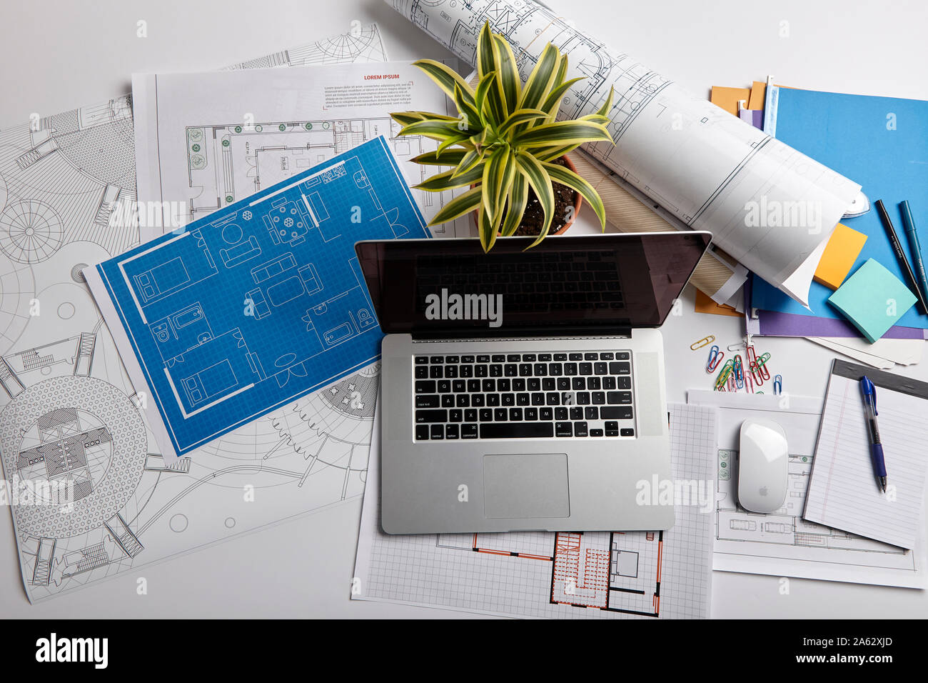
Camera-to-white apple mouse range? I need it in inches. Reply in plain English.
The camera is 30.2 inches from the white apple mouse.
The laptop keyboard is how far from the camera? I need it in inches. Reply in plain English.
Its depth is about 30.7 inches.
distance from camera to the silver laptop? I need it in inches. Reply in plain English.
Looks like 30.7 inches.
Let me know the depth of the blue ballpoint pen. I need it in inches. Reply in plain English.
30.7 inches.
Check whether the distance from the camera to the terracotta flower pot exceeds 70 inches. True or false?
false
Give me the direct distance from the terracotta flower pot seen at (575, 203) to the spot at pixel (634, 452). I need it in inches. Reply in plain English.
Approximately 11.8 inches.
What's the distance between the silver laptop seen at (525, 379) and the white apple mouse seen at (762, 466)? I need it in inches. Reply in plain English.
Just about 11.7 inches.
